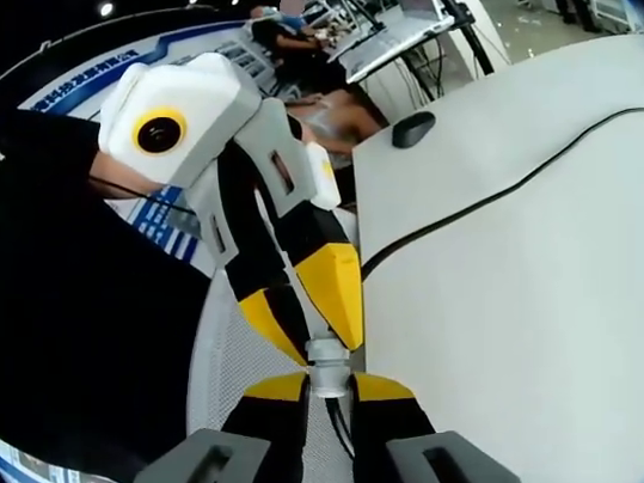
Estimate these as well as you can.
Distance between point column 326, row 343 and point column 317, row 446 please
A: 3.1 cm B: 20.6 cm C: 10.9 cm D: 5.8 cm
B
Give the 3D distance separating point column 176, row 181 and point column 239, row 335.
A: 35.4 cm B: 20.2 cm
B
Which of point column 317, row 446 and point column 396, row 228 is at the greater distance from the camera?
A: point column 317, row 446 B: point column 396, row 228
B
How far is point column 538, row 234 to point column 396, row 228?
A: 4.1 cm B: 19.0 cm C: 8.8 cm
B
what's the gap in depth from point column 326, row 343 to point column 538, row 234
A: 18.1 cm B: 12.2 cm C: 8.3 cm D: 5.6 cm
C
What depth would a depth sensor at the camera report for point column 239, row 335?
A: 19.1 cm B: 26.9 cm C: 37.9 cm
B
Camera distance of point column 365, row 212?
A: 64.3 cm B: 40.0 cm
B
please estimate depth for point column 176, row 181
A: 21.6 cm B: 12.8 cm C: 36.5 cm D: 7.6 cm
B
